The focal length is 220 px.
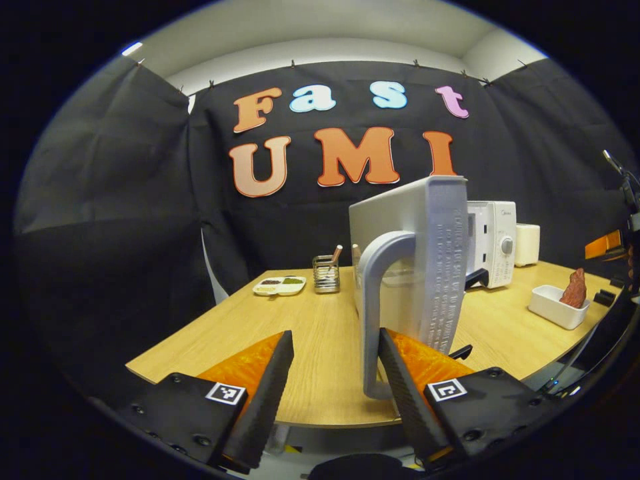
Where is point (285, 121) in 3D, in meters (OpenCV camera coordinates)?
(-0.176, -0.664, 0.896)

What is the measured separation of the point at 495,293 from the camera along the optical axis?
393 mm

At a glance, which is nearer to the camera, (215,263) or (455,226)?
(455,226)

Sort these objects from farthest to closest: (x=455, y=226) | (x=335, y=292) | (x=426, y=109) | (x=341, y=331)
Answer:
(x=426, y=109) > (x=335, y=292) > (x=341, y=331) > (x=455, y=226)

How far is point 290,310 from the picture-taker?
19.40 inches

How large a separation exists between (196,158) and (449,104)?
1.422 m

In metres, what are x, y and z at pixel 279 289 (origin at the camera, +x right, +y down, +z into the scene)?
(-0.126, 0.172, 0.627)

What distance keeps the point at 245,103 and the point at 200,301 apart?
4.017 feet

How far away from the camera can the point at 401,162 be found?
863 millimetres

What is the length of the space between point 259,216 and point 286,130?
0.497 meters

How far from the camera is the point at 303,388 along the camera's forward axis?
0.209 m

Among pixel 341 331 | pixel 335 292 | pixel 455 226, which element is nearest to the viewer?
pixel 455 226

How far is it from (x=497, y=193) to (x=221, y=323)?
1.262m

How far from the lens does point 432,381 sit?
0.223ft

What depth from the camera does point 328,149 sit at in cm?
89.5

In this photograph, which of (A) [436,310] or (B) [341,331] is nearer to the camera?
(A) [436,310]

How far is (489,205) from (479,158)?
2.231ft

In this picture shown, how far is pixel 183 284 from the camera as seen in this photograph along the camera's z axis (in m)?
0.800

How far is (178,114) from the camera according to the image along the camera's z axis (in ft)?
2.654

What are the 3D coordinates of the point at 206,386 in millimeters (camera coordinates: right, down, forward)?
(-50, 71, 61)

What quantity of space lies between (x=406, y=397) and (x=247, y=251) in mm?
1092

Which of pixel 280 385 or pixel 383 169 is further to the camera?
pixel 383 169

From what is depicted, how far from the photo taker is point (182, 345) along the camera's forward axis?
0.952 ft
